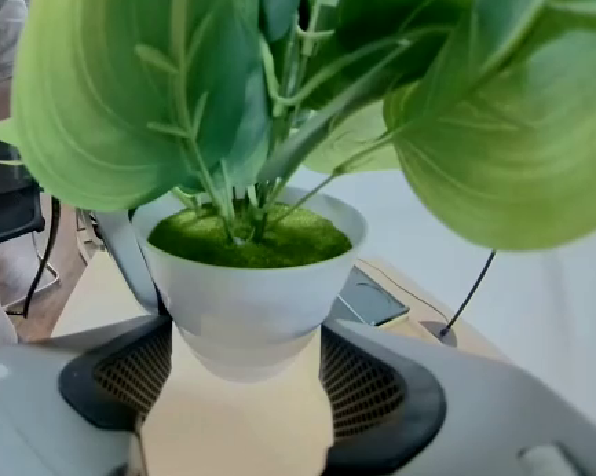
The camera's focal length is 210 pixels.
Q1. Estimate, in the real 3D scene, the distance from the white pot at pixel (249, 297) to the surface at (240, 284). Give it in cm.
A1. About 0.8 centimetres

Q2. Say the depth of the white pot at pixel (249, 297). Give it in cm.
A2. About 7.3 centimetres

Q3. Which is further into the scene, the surface at (358, 334) or the surface at (97, 164)?
A3. The surface at (358, 334)

Q4. Compute the norm of the vector from the surface at (258, 396) to the surface at (97, 164). Give it in cm.
A4. About 30.1 centimetres

Q5. distance camera the surface at (342, 351)
Give it in cm.
A5. About 9.7 centimetres

Q6. Which is farther from the spot the photo was taken from, the surface at (240, 284) or the surface at (258, 396)?
A6. The surface at (258, 396)

Q7. Guess how far the surface at (298, 401) is from the lens. Give it in cm.
A7. About 24.8 centimetres

Q8. So how far is the surface at (383, 224) from the surface at (298, 401) in cm?
A8. About 71.3 centimetres

